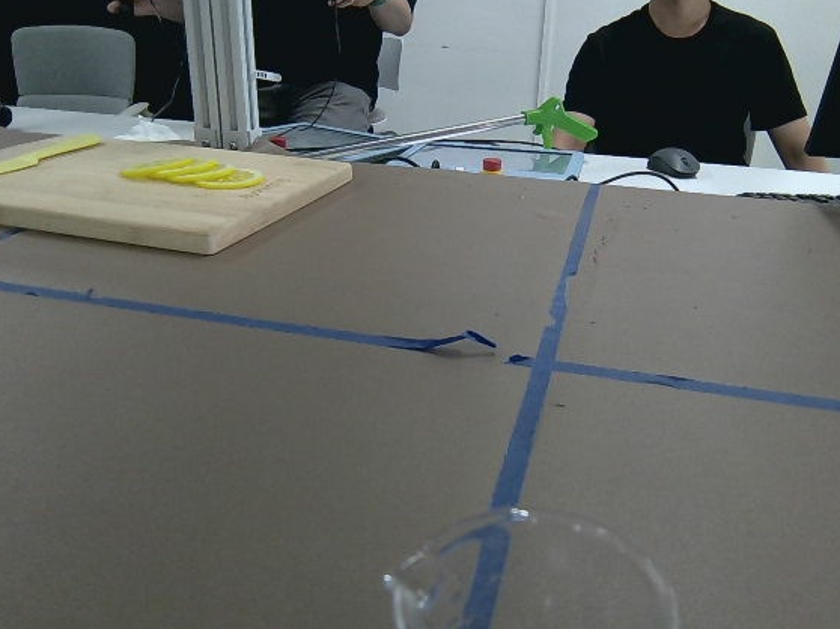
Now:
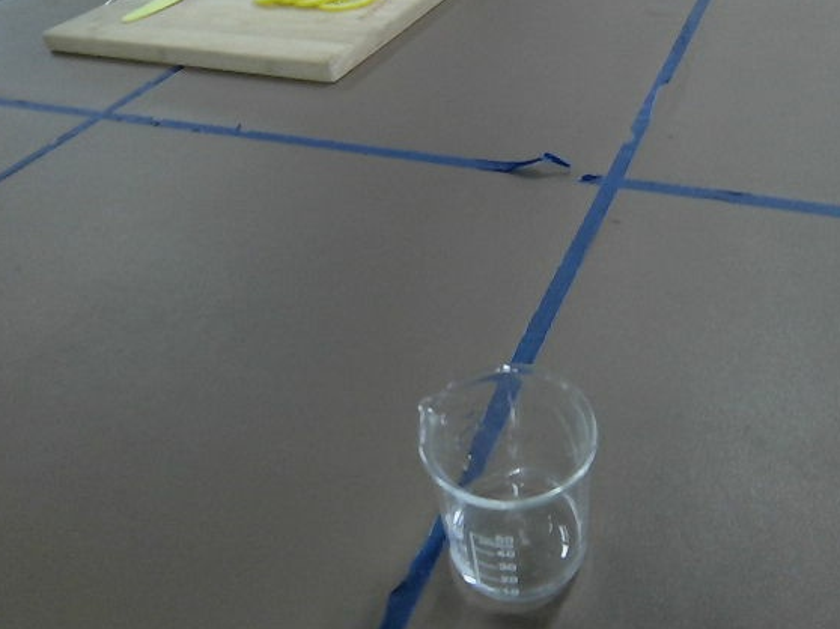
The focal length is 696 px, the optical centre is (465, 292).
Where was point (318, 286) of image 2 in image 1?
[191, 480]
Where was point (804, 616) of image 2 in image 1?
out of view
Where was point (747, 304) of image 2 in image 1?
[732, 497]
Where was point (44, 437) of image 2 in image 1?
out of view
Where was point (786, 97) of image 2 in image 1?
[692, 291]
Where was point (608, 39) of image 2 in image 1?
[506, 235]
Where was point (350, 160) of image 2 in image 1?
[232, 332]
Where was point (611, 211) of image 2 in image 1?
[551, 393]
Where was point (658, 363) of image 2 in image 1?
[655, 572]
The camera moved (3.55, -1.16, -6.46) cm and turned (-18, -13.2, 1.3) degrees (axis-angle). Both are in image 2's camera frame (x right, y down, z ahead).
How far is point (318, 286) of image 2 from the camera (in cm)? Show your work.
Same point in image 1: (191, 480)
Lens distortion: small
Without the rotation = (191, 480) rotated by (18, 13.2, -1.3) degrees = (372, 256)
Shift in x = 372 - 318 = 54 px
Pixels from centre = 372 - 465 = -93 px
Depth = (focal length · move right - pixels from centre · move ahead) / shift = (696 · 3.55 - (-93) · (-6.46)) / 54 = (2470.8 - 600.78) / 54 = 1870.02 / 54 = 34.6 cm
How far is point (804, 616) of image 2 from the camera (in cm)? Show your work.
Same point in image 1: out of view, so can't triangulate
Depth by eye ≈ 20.6 cm
